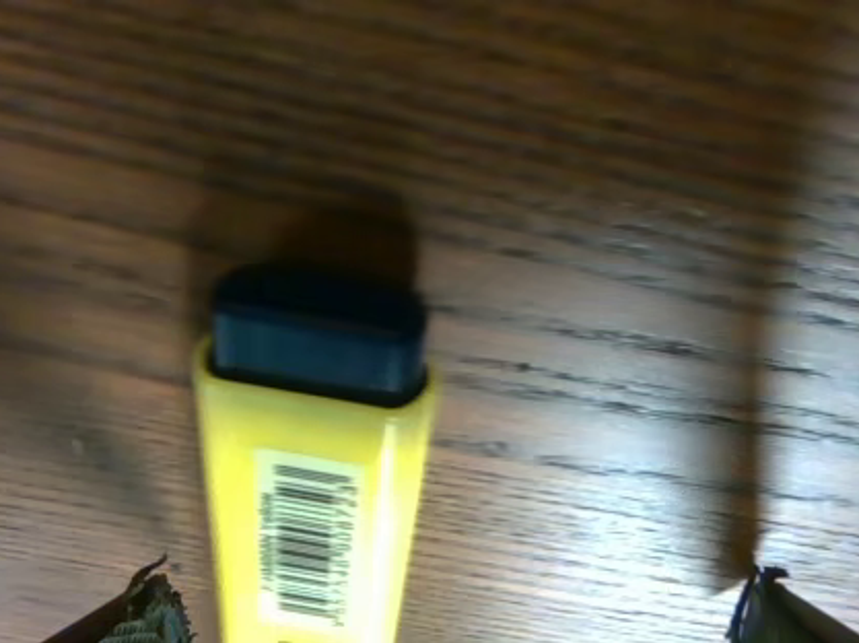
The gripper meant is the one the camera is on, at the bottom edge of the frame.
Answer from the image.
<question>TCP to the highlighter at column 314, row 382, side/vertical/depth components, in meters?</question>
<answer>0.015 left, 0.041 up, 0.009 back</answer>
